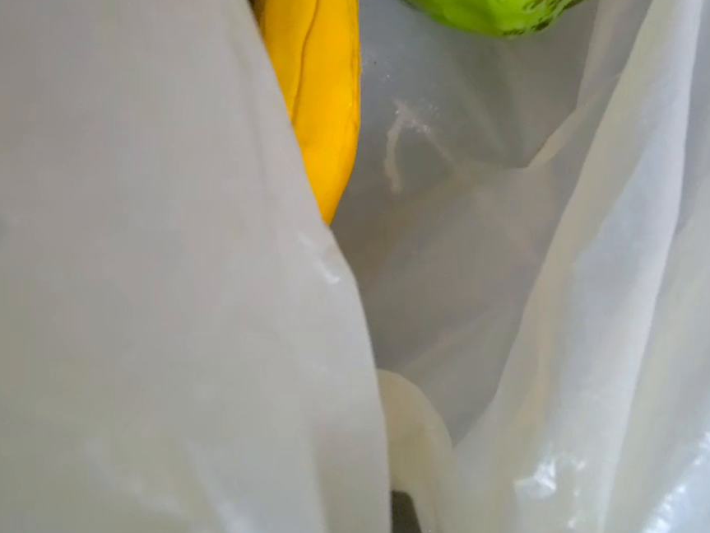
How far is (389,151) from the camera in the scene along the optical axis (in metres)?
0.149

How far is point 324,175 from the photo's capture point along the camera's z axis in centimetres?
11.7

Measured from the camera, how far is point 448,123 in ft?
0.499

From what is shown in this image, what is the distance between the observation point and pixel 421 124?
0.150 metres

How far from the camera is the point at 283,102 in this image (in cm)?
11.4
